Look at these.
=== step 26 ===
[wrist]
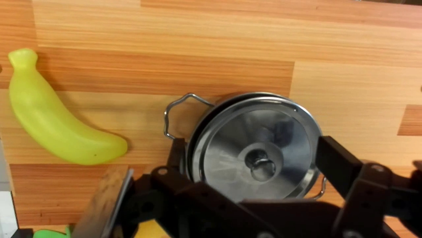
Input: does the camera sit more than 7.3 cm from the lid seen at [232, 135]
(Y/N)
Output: Y
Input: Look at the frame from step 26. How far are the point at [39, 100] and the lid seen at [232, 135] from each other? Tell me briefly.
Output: ~13 cm
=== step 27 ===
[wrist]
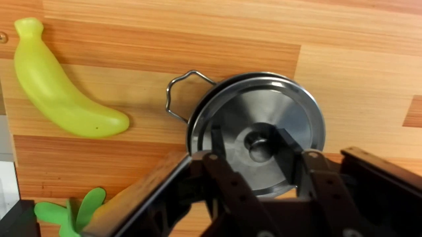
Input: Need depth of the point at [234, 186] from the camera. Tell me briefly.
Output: I'd say 10 cm.
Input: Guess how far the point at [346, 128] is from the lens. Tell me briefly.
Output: Depth: 21 cm.
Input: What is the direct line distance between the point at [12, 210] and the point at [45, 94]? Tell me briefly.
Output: Just about 12 cm.
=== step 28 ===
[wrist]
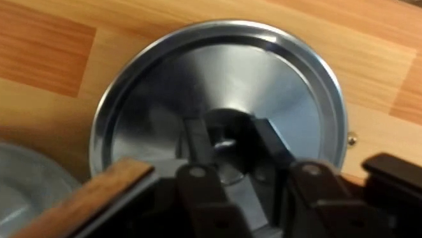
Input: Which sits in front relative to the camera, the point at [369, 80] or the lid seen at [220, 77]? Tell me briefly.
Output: Looks like the lid seen at [220, 77].
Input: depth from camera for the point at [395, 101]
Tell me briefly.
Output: Roughly 22 cm from the viewpoint.
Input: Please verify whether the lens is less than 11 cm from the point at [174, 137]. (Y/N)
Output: N
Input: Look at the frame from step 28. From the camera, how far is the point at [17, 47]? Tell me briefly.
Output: Depth: 18 cm.
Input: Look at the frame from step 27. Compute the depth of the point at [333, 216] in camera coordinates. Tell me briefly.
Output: 8 cm from the camera.
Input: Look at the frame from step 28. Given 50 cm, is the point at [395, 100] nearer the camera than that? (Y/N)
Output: Y
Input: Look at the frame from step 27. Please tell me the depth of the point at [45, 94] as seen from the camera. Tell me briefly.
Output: That's 16 cm.
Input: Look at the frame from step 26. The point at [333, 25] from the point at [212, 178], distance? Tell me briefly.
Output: It's about 15 cm.
